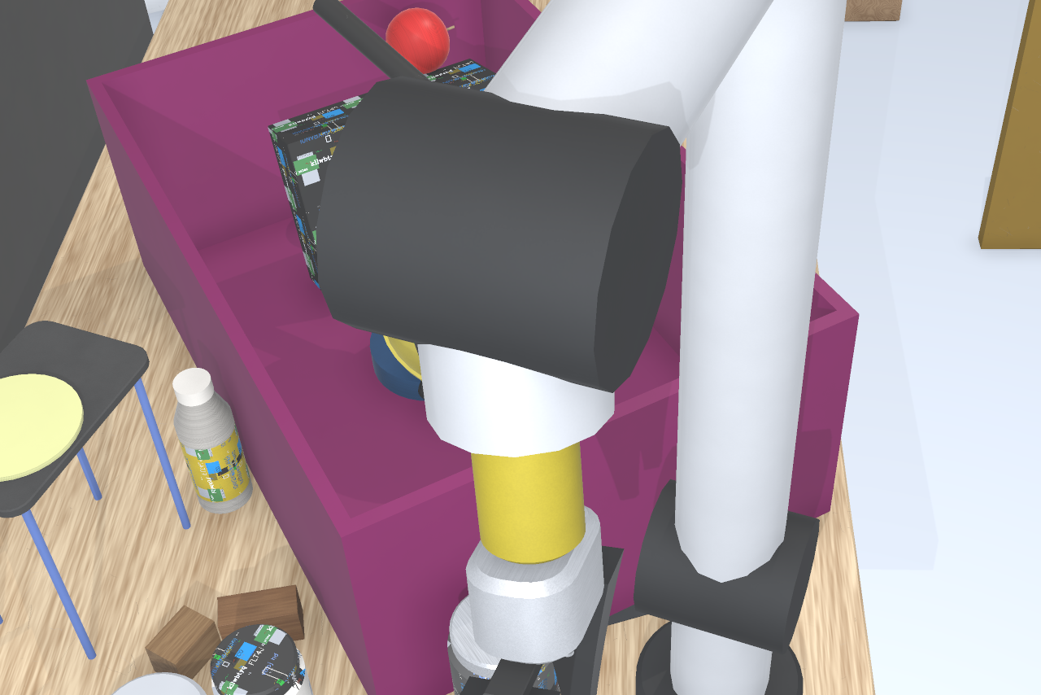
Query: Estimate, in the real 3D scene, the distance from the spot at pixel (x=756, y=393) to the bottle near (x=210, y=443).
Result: 53 centimeters
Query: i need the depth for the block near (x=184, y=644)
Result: 108 centimeters
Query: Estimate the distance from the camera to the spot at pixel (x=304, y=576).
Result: 116 centimeters
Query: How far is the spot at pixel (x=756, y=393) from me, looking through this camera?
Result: 78 centimeters
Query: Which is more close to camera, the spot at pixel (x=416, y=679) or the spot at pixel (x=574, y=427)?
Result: the spot at pixel (x=574, y=427)
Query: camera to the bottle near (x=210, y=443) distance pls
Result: 116 centimeters
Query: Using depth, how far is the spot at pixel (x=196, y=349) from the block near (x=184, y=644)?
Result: 30 centimeters
